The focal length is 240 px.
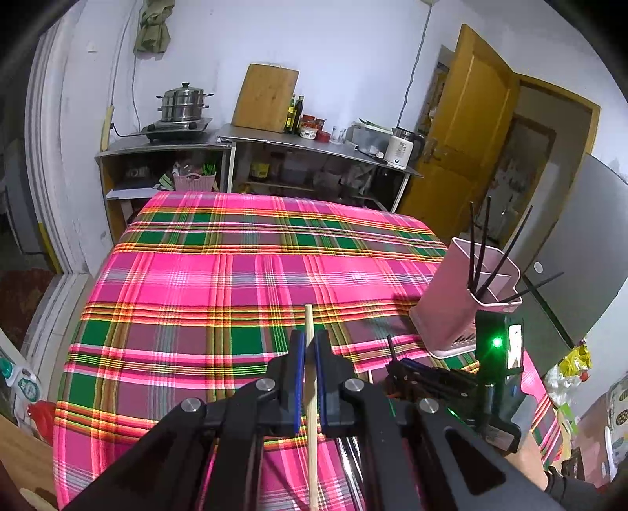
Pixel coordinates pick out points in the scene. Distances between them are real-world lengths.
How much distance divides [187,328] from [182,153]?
45.35 inches

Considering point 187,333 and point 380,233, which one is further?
point 380,233

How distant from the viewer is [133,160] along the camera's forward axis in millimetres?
934

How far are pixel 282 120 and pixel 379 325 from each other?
4.623 ft

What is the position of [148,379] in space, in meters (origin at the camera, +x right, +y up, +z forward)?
(-0.167, -0.106, 0.188)

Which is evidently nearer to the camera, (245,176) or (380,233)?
(380,233)

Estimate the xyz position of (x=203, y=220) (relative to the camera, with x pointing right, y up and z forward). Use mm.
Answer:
(-207, 105, 423)

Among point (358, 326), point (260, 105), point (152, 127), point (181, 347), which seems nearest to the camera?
point (181, 347)

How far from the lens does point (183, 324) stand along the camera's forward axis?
249 millimetres

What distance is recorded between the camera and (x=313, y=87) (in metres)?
1.21

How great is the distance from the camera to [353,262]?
42.0 centimetres

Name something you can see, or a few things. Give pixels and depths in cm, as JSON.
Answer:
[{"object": "stacked steamer pot", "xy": [183, 102], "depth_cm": 85.2}, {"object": "plaid tablecloth", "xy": [220, 283], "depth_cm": 31.3}, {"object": "white kettle", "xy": [402, 147], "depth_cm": 116.2}, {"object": "cutting board", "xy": [265, 96], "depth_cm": 115.4}, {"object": "pink holder", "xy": [448, 311], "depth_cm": 28.2}]

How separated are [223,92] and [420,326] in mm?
1599

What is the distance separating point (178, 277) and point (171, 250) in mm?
66

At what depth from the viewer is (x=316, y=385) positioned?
0.367 ft

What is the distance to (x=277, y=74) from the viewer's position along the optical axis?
3.513ft

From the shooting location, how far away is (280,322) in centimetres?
29.2

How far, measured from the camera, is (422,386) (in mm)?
196
